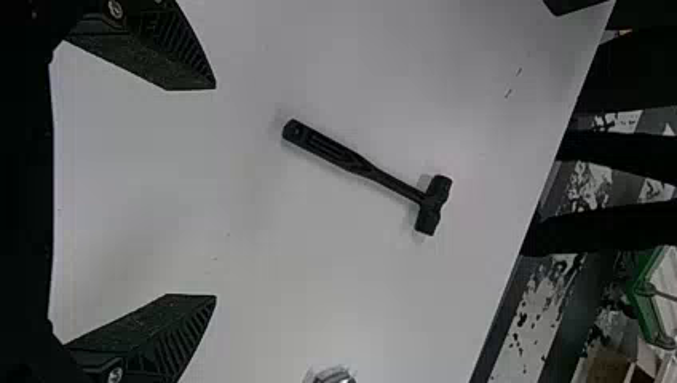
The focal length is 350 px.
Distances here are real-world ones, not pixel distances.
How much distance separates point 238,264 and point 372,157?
0.17 metres

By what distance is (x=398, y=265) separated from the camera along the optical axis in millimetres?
401

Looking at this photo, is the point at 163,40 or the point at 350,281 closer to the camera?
the point at 163,40

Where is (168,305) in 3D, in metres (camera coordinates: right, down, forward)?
(-0.078, 0.052, 0.153)

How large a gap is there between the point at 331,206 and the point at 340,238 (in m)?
0.04

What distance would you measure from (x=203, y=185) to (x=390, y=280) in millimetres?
227

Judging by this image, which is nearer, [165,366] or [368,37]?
[165,366]

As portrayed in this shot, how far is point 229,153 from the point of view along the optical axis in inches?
11.97

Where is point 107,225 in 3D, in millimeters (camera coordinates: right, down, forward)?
(-183, 28, 266)

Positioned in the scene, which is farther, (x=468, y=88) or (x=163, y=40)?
(x=468, y=88)

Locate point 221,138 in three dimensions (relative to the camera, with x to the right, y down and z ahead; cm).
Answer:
(-10.6, -4.5, 30.0)

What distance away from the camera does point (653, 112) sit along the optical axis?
222.8 centimetres

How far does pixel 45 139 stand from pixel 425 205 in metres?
0.35

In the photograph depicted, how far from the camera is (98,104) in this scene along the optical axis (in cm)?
25.7

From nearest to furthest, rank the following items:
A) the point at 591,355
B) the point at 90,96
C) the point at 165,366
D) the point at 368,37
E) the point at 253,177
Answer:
the point at 165,366 < the point at 90,96 < the point at 253,177 < the point at 368,37 < the point at 591,355

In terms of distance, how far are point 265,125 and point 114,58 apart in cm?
18.2

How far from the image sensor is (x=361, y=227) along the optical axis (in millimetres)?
374

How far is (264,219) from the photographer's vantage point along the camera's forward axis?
32.3cm

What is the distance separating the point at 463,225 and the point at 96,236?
1.276 ft

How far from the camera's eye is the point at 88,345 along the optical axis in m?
0.11

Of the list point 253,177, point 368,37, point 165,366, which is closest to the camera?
point 165,366

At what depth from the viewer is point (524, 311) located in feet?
5.72

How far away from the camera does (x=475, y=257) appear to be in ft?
1.51
